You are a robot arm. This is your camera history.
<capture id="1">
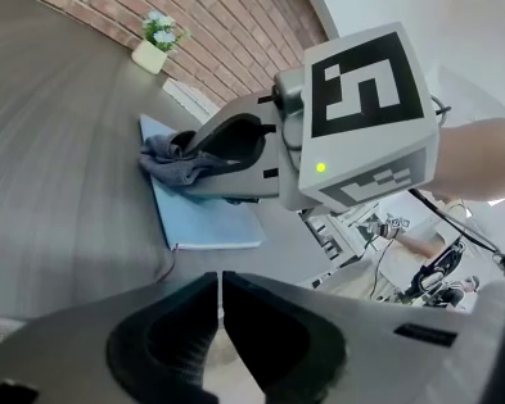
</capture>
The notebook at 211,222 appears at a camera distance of 8 inches.
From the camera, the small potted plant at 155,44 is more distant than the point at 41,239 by 14 inches.
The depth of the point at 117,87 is 10 inches.
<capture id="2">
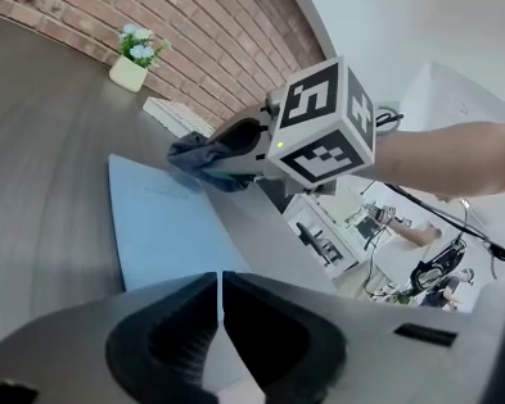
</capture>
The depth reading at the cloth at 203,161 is 9 inches.
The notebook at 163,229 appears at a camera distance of 8 inches.
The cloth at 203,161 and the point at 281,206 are 41 inches apart.
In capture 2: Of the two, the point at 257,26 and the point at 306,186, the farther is the point at 257,26.
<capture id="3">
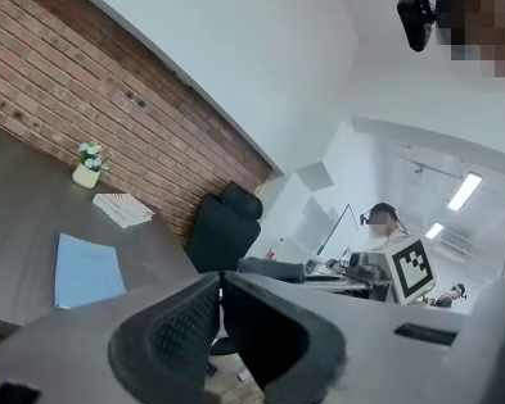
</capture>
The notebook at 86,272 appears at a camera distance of 12 inches.
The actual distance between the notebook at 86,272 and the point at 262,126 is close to 45 inches.
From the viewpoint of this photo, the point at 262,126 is 46 inches away.
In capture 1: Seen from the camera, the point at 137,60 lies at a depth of 17 inches.
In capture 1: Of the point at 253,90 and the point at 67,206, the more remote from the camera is the point at 253,90.
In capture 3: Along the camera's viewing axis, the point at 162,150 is 37 inches out.
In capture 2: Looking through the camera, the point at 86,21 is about 12 inches away.
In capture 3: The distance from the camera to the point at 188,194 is 45 inches.
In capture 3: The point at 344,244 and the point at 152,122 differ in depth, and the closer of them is the point at 152,122.
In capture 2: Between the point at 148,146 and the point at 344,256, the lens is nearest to the point at 148,146.
